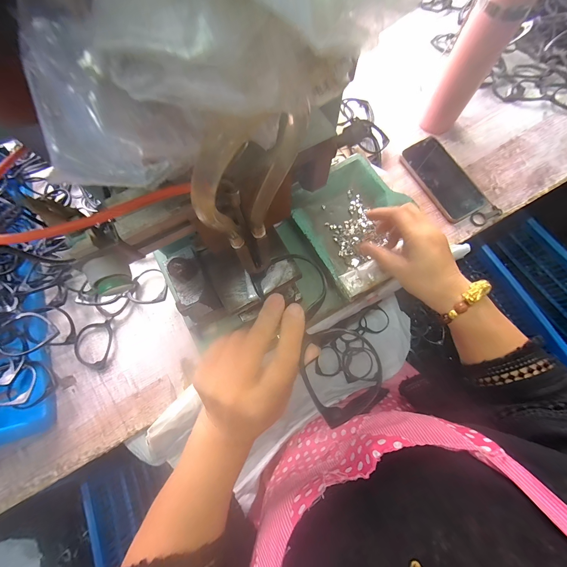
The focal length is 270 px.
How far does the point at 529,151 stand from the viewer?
19.21 inches

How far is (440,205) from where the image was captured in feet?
1.514

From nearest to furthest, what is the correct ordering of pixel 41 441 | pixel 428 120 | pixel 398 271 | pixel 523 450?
pixel 523 450, pixel 398 271, pixel 41 441, pixel 428 120

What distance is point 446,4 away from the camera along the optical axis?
58.9cm

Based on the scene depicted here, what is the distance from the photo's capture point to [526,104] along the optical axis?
1.680 ft

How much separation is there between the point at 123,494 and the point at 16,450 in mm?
537

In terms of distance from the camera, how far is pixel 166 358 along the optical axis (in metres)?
0.415

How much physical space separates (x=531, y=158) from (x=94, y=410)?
2.766 ft

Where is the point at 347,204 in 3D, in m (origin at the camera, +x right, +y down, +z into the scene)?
(0.098, -0.120, 0.410)

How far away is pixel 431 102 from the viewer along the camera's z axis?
0.475m

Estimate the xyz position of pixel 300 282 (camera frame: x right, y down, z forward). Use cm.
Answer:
(2.4, -0.1, 39.4)

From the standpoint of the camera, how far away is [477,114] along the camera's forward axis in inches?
20.12

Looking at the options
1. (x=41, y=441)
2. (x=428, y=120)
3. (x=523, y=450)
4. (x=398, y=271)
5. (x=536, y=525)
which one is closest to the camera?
(x=536, y=525)

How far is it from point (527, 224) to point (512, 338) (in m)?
0.782

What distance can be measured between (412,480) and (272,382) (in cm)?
15.1

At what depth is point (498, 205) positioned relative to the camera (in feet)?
1.513

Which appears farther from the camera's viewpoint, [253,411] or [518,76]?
[518,76]

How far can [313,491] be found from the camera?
22.5cm

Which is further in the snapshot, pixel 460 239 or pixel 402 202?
pixel 460 239

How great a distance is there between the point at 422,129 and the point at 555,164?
9.24 inches

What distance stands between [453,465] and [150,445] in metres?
0.381

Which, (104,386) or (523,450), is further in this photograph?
(104,386)

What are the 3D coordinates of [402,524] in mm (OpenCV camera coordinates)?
(88, 178, 198)
